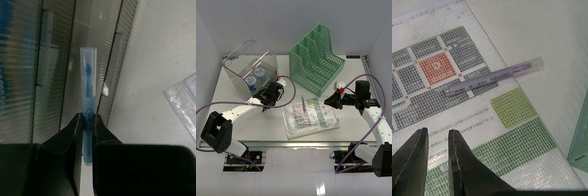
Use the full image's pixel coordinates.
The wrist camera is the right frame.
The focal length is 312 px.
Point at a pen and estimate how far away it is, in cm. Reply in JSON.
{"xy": [492, 74], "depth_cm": 34.9}
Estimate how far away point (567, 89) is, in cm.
36.1
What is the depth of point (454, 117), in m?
0.338
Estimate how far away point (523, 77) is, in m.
0.364
